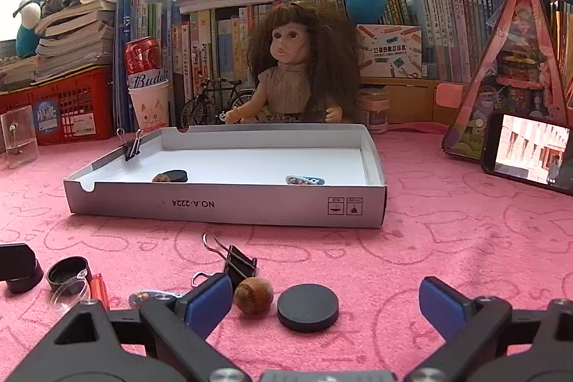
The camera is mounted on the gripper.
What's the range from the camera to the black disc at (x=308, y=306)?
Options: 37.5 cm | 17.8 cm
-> 17.8 cm
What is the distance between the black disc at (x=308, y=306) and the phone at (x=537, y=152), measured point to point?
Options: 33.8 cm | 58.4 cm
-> 33.8 cm
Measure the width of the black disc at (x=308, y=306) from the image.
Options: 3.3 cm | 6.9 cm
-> 3.3 cm
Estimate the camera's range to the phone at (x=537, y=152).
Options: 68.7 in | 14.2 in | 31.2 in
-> 14.2 in
